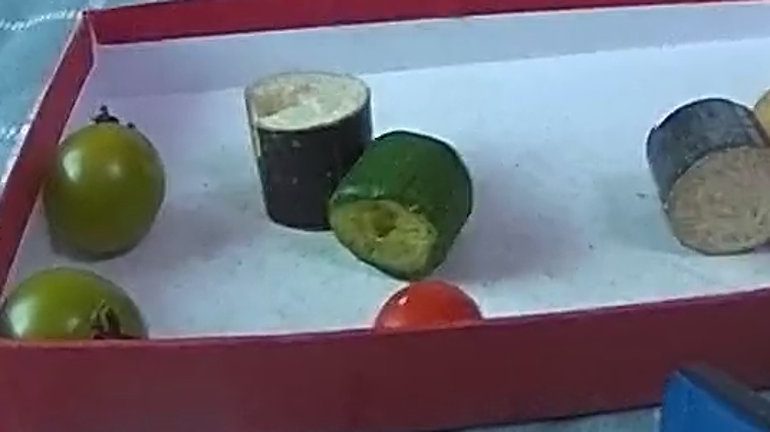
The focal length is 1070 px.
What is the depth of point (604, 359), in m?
0.214
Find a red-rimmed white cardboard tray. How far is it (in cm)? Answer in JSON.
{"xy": [543, 75], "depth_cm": 37.0}
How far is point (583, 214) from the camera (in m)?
0.294
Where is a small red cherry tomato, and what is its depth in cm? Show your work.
Pixel: (424, 302)
Endpoints: (379, 308), (472, 298)
Apparent size = sqrt((472 - 379)^2 + (308 - 298)^2) = 94 px
Physical size: about 2.1 cm
Depth = focal length * physical size / apparent size = 1070 * 2.1 / 94 = 23.9 cm
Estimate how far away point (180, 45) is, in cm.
38.1
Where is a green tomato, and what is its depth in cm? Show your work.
Pixel: (105, 184)
Endpoints: (53, 164), (154, 219)
Apparent size = sqrt((154 - 53)^2 + (219 - 164)^2) = 115 px
Physical size: about 3.1 cm
Depth = focal length * physical size / apparent size = 1070 * 3.1 / 115 = 28.8 cm
